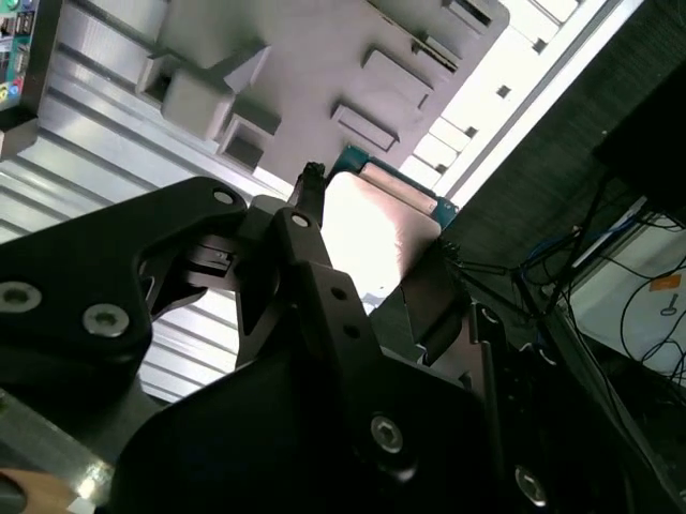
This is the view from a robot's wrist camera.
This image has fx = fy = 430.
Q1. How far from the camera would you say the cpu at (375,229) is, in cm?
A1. Approximately 14.4 cm.

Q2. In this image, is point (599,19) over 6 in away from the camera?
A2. yep

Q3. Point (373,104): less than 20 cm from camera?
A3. nope

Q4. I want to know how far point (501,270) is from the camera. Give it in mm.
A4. The depth is 1353 mm.

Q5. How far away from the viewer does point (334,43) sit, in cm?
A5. It's 32.0 cm away.

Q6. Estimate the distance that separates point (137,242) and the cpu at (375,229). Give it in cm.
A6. They're about 8.2 cm apart.

